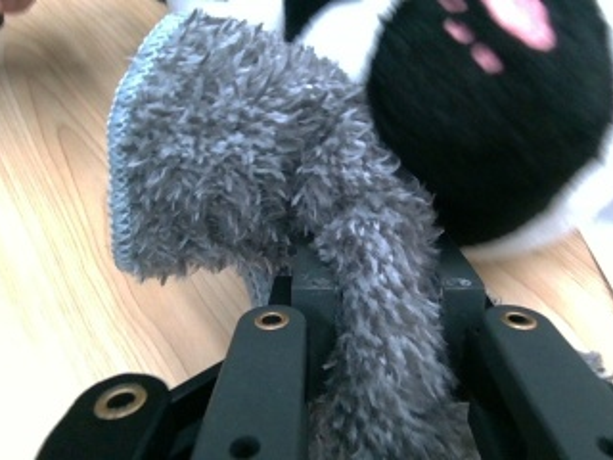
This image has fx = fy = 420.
which of point (110, 349) and the grey fuzzy cloth at pixel (248, 181) does the camera see from farther away
Answer in a sentence.
Between point (110, 349) and the grey fuzzy cloth at pixel (248, 181), the more distant from the lens is point (110, 349).
In terms of depth, which comes first from the camera: point (108, 54) or point (364, 393)? Answer in a sentence.
Looking at point (108, 54) and point (364, 393), what sits nearer the lens is point (364, 393).
I want to know how far the grey fuzzy cloth at pixel (248, 181) is from point (110, 349). Use centimetres. No need to be exact. Answer in a sentence.
The distance separating the grey fuzzy cloth at pixel (248, 181) and point (110, 349) is roughly 11cm.
depth from camera for point (232, 309)
Use centimetres. No need to be exact. Tell me briefly.
In this image, the depth of point (232, 309) is roughly 17cm.
Say the depth of point (169, 96). Use centimetres. No need to be exact. Tell me briefly.
The distance from the camera to point (169, 96) is 9cm.
At what distance from the camera does point (594, 257) appear? Use centimetres. No need to be exact. Tell me briefly.
Point (594, 257) has a depth from the camera of 16cm.
what depth is point (522, 48) at
Use centimetres. No need to be exact. Tell me briefly.
In this image, the depth of point (522, 48) is roughly 9cm.
